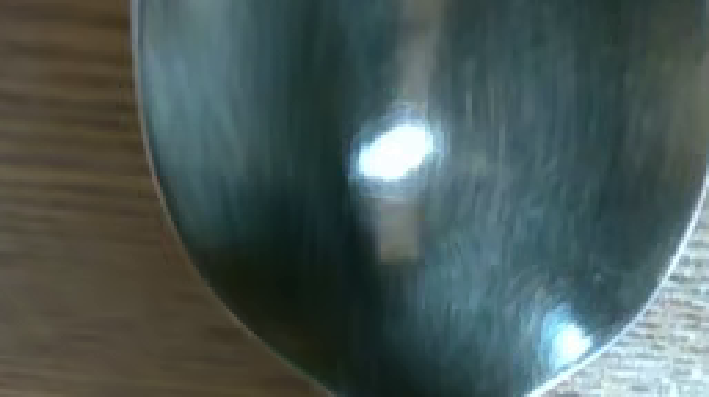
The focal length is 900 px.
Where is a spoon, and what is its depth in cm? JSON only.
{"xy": [434, 1], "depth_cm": 7.2}
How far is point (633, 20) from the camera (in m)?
0.07
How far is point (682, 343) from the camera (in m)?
0.09
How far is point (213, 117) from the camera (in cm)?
7.5
